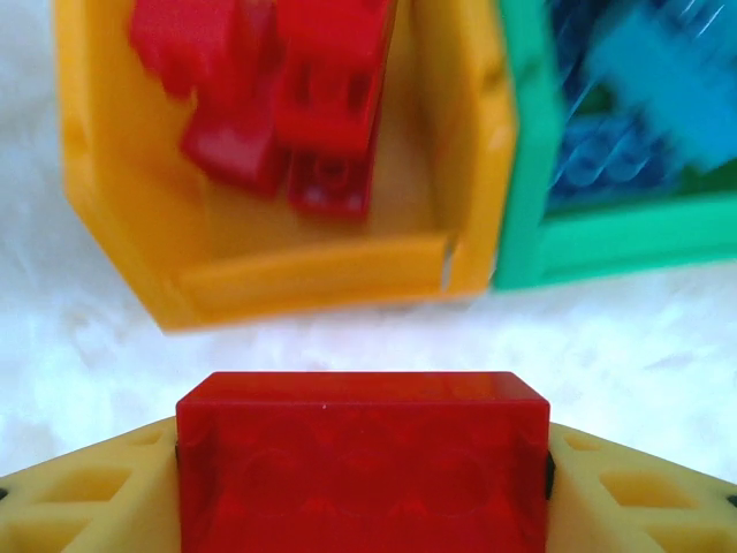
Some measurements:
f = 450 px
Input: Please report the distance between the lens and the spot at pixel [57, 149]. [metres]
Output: About 0.201 metres.
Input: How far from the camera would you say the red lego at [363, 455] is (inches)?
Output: The depth is 2.9 inches.
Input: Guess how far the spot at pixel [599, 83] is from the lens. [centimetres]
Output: The spot at pixel [599, 83] sits about 16.8 centimetres away.
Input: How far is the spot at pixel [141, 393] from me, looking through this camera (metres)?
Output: That's 0.194 metres.
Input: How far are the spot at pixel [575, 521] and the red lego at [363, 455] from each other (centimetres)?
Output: 3.4 centimetres or so.
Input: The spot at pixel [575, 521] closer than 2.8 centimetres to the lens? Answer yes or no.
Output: No
